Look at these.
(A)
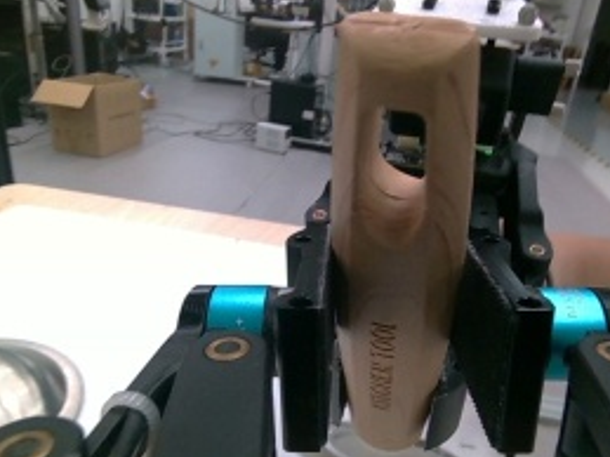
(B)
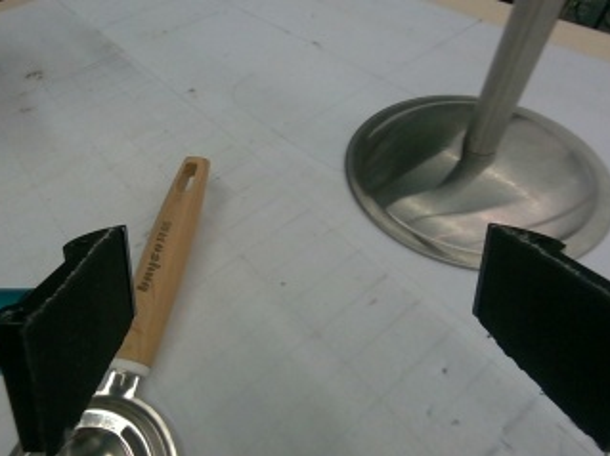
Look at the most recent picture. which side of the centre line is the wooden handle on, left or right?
Left
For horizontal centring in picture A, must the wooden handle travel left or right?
Left
